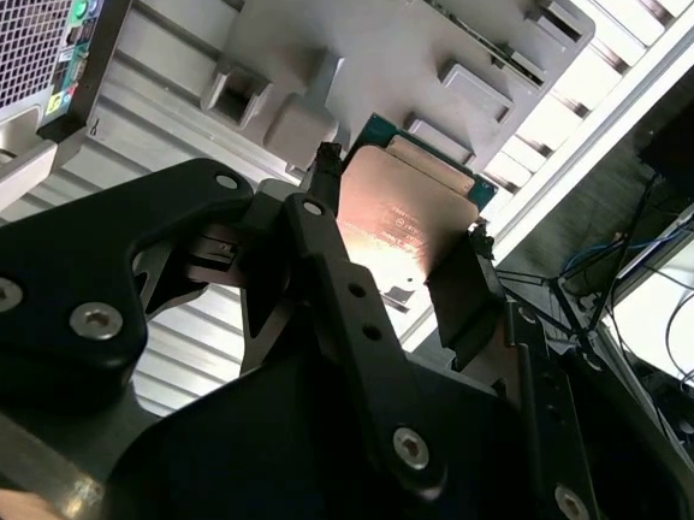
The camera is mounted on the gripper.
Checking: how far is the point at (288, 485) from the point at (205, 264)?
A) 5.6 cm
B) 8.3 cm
A)
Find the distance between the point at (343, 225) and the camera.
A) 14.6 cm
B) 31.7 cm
A)
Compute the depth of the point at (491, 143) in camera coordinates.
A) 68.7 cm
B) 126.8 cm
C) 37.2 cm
C)
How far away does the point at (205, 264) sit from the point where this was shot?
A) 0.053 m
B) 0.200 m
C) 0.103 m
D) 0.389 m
C)
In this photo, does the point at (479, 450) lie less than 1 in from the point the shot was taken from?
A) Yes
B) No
B)
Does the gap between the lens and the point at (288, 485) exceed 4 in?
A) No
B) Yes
A)
